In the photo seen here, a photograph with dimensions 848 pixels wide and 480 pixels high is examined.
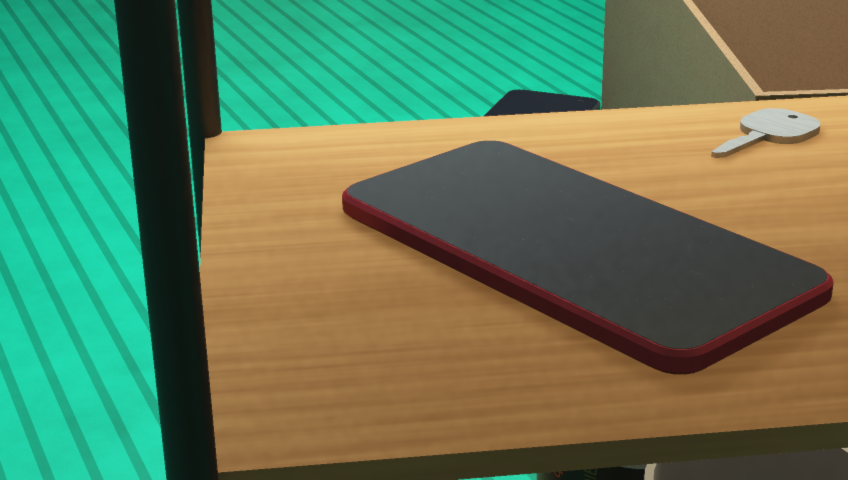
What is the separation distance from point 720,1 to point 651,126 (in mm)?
518

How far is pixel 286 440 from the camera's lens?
1.280 feet

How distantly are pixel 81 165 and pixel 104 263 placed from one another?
0.168m

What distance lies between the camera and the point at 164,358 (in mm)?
355

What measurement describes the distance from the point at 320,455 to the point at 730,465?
0.204 meters

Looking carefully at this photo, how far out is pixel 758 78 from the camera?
110.5cm

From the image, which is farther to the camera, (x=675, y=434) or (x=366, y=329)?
(x=366, y=329)

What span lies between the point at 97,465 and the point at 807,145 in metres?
0.372

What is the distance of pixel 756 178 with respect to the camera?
1.781 feet

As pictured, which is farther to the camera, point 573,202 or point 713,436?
point 573,202

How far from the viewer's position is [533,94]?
116.4 centimetres

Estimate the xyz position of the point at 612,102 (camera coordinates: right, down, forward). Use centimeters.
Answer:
(13.6, -9.9, 106.4)

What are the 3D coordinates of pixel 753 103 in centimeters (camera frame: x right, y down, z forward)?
(13.7, -5.7, 61.4)

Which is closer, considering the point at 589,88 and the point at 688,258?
the point at 688,258

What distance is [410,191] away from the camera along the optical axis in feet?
1.694

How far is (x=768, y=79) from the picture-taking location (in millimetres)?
1106

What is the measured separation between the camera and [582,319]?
0.436 metres
